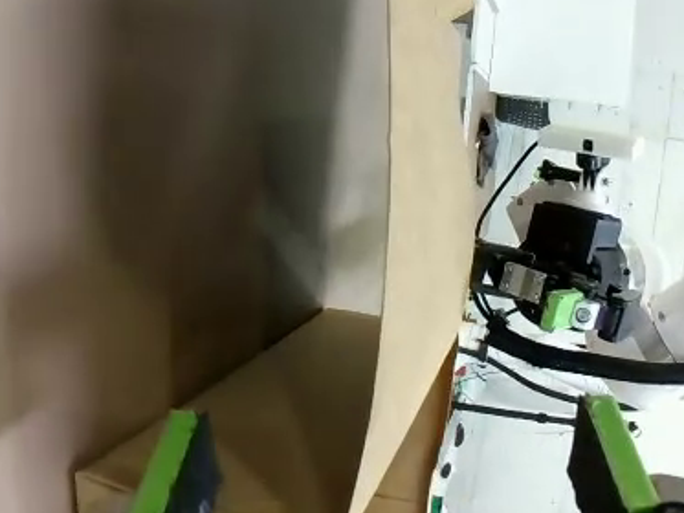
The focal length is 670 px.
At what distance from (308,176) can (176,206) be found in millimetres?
128

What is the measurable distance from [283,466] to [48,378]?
0.256ft

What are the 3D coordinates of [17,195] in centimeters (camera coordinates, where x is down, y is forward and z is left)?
(-1.4, 15.0, 8.0)

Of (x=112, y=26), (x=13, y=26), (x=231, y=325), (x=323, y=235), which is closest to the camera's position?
(x=13, y=26)

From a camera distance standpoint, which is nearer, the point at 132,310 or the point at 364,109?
the point at 132,310

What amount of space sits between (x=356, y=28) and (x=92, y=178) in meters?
0.243

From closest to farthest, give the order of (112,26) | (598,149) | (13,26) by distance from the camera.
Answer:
(13,26) < (112,26) < (598,149)

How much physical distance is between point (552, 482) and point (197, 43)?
3646 millimetres

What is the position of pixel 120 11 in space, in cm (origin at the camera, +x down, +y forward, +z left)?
(-7.0, 17.5, 6.4)

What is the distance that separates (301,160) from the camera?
0.331 meters

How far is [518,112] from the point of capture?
2.325m

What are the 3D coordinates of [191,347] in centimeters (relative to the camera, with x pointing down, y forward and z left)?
(3.6, 25.2, 5.8)

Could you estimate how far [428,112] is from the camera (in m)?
0.184

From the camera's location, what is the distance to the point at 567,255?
43.8 centimetres

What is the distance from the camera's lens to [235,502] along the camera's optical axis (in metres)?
0.181

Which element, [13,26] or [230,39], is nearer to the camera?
[13,26]

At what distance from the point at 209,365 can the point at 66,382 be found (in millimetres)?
94

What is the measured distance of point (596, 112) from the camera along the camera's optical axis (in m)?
2.902

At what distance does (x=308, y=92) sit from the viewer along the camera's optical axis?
323mm

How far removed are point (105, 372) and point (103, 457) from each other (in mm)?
29

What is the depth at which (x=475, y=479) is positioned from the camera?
3527 millimetres

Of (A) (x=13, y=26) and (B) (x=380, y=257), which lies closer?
(A) (x=13, y=26)

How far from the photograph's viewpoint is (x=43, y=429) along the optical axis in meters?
0.172
